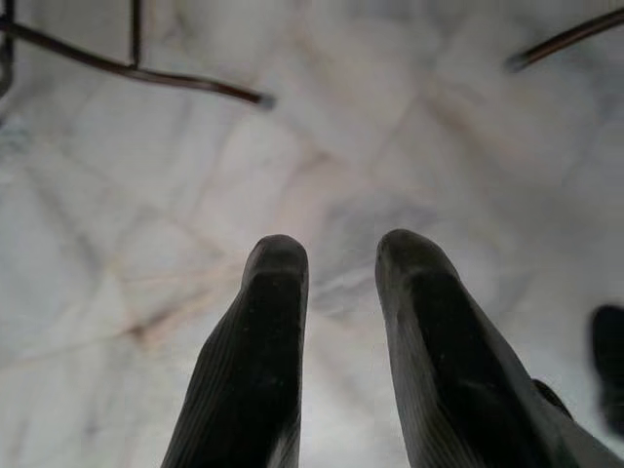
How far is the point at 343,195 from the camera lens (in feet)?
2.159

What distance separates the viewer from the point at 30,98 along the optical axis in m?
0.822

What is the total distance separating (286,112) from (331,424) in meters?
0.539

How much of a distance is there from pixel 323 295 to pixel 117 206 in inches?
17.49

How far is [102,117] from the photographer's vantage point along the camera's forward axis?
0.788 metres

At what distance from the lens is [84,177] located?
0.788 metres

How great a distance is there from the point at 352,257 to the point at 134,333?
443 millimetres

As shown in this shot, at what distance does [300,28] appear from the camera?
0.750 metres

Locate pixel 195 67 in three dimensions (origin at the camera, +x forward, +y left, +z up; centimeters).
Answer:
(77.0, 22.9, 32.1)

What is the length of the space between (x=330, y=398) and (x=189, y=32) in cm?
73.0

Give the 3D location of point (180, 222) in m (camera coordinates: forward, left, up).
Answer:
(0.745, 0.248, 0.018)

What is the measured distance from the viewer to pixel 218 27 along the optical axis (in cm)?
77.3

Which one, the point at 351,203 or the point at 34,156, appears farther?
the point at 34,156

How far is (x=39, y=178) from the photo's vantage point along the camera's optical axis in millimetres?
807

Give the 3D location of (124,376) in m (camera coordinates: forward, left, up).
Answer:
(0.748, 0.358, -0.274)

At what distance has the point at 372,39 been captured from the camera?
0.728m

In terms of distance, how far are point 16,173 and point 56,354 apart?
382mm

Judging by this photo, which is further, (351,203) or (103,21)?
(103,21)

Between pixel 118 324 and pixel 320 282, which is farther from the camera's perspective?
pixel 118 324

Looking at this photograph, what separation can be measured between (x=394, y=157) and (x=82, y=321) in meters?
0.670

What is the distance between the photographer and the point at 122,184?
2.538 feet
